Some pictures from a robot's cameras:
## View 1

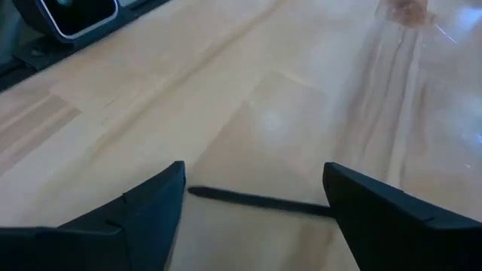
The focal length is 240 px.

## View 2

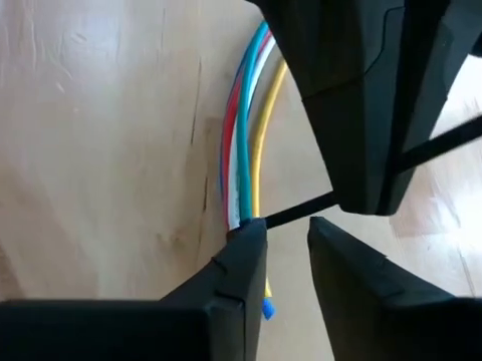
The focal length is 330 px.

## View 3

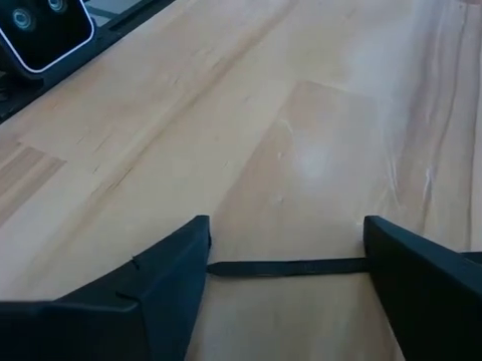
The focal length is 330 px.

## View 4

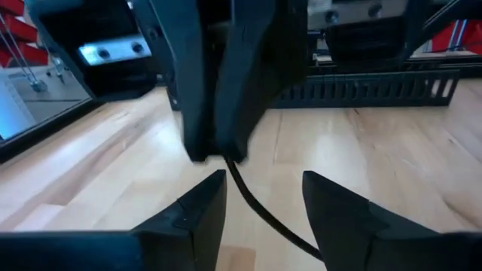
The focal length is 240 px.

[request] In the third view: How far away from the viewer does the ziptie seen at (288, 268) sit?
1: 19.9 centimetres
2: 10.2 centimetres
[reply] 2
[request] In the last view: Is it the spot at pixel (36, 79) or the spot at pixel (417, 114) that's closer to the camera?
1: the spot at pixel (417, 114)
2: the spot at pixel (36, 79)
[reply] 1
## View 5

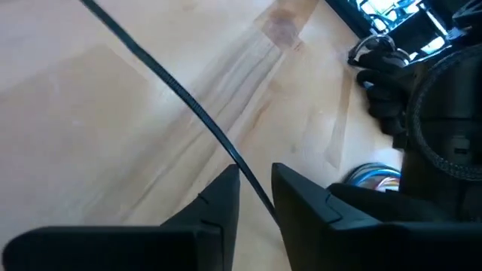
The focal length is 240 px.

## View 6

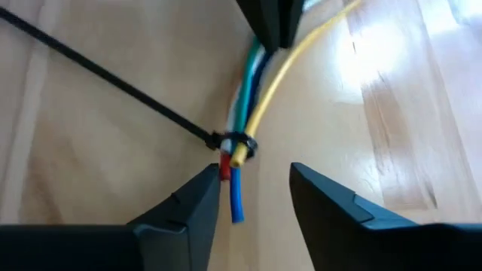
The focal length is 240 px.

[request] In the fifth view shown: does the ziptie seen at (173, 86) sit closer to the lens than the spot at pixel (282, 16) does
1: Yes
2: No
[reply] 1
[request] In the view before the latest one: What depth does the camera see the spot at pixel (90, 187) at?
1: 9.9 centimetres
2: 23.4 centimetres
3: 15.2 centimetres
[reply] 1
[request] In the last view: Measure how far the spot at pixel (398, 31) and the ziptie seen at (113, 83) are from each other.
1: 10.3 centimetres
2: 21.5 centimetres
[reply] 2
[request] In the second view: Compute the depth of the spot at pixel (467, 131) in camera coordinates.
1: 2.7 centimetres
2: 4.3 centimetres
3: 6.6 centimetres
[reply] 3
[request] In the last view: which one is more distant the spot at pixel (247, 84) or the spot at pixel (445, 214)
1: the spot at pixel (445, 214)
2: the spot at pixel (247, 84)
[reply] 1
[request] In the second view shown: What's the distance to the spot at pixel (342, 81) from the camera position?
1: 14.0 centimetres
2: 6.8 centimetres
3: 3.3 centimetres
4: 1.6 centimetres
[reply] 2
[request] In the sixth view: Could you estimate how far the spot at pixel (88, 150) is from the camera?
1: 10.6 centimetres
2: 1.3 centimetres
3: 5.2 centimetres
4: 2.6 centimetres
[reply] 1
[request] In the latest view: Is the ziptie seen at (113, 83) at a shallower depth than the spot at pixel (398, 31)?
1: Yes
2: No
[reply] 1
